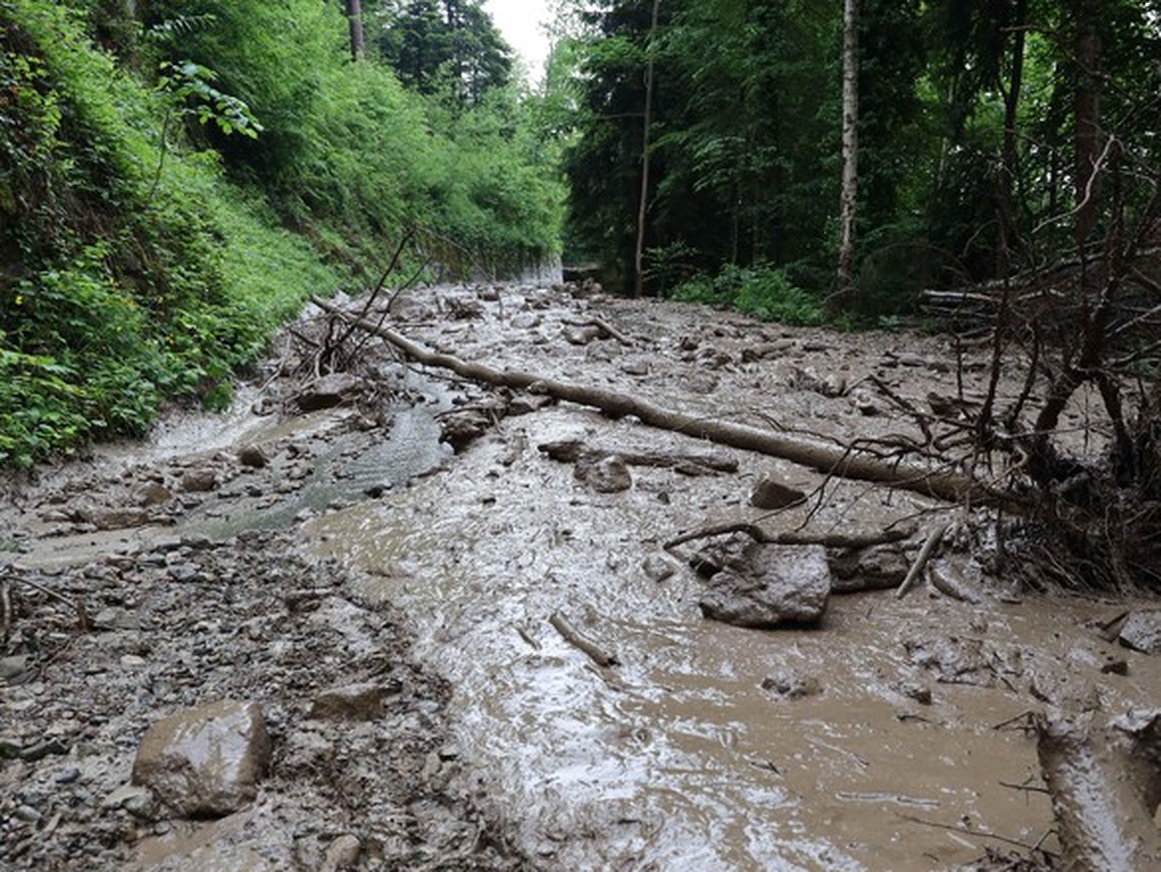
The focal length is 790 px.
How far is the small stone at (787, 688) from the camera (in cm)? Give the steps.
Edge pixels: (761, 682), (820, 691)
Physical size ≈ 25.3 cm
Size in the image = √((820 - 761)² + (691 - 682)²) = 60 px
Distance = focal length · physical size / size in the image = 790 · 25.3 / 60 = 333.1 cm
